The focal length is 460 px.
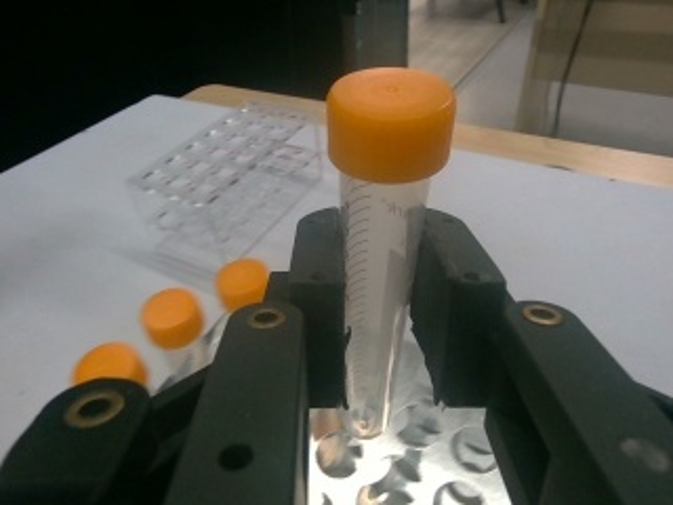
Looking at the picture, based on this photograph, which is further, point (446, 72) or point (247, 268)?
point (446, 72)

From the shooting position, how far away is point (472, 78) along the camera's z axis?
95.20 inches

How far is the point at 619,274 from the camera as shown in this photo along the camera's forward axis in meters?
0.330

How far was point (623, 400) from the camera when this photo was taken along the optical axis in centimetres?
5.4

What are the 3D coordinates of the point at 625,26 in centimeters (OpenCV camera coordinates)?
(81.3, -63.6, 126.0)

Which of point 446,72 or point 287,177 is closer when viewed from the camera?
point 287,177

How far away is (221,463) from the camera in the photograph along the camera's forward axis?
1.94 inches

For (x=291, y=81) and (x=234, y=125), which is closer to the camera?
(x=234, y=125)

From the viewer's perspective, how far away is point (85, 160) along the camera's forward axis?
20.76 inches

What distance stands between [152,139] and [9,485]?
0.566 metres

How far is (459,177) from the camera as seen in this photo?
443 millimetres

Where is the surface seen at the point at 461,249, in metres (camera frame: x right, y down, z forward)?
(0.023, -0.001, 0.083)

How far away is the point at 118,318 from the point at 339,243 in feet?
0.996

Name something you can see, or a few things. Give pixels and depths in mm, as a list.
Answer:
- orange cap (390,133): 59 mm

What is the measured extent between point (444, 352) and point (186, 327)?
0.361ft

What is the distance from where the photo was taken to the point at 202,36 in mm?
1312

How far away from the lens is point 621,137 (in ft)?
5.883
